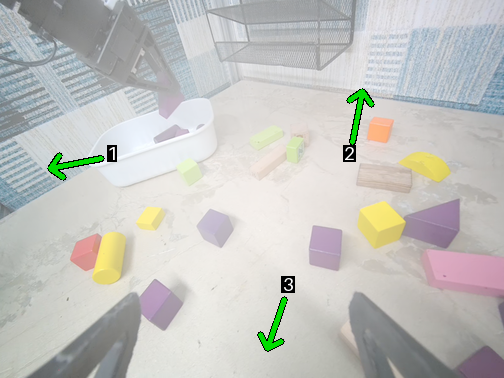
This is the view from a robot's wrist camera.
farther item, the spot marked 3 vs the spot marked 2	the spot marked 2
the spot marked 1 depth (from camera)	0.517 meters
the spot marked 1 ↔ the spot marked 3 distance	0.641 meters
